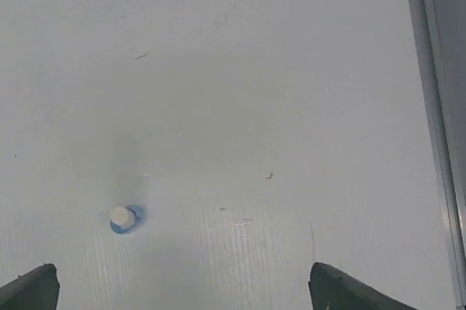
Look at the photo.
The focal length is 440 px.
[request] Fingertips: closer than 6.4 inches to the white cap?
[reply] No
